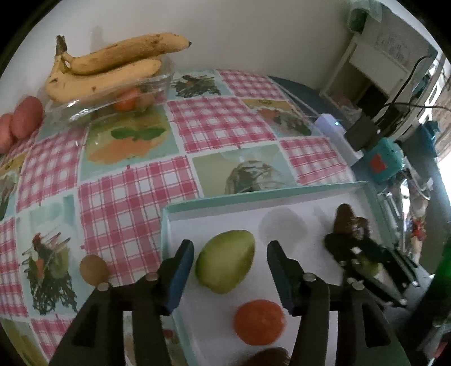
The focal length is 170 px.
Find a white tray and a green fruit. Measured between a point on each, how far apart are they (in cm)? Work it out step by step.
White tray: at (214, 202), depth ≈ 13.9 cm
Green fruit: at (225, 261), depth ≈ 9.7 cm
Offset in the image plane ≈ 3.5 cm
Depth offset = 13.9 - 9.7 = 4.2 cm
Distance = sqrt(offset in the image plane^2 + depth offset^2) = sqrt(3.5^2 + 4.2^2) = 5.5 cm
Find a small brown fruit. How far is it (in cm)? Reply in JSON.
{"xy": [93, 269], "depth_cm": 9.4}
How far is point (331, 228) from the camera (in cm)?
18.7
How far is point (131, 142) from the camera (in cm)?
16.8
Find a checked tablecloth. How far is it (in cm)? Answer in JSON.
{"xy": [135, 194], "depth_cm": 14.5}
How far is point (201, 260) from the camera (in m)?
0.10
